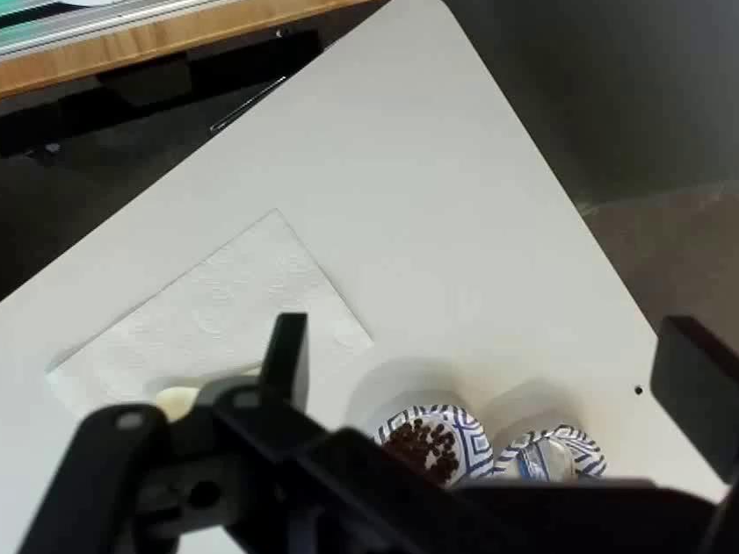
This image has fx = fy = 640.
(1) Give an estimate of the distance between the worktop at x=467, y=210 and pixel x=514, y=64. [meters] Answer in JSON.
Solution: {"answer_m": 0.447}
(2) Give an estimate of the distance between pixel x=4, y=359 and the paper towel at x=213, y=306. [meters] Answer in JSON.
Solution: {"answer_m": 0.202}
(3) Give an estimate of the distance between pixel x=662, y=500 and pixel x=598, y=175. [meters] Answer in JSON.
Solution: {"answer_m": 1.013}
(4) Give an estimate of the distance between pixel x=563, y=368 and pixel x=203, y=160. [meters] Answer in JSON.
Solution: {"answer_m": 0.473}
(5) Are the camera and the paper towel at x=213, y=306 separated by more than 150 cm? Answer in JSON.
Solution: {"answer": false}
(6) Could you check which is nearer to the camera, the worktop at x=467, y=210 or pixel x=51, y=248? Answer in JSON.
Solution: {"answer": "worktop at x=467, y=210"}
